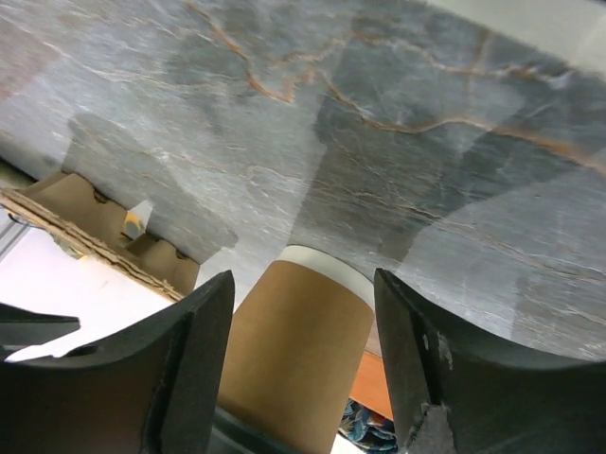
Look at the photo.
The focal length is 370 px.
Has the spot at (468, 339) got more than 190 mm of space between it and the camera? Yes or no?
no

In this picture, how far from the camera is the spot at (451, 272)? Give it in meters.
approx. 0.145 m

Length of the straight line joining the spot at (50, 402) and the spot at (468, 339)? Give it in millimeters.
approx. 74 mm

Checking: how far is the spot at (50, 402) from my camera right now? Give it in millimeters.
approx. 48 mm

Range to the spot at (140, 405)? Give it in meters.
approx. 0.066 m

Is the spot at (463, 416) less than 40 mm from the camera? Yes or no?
no

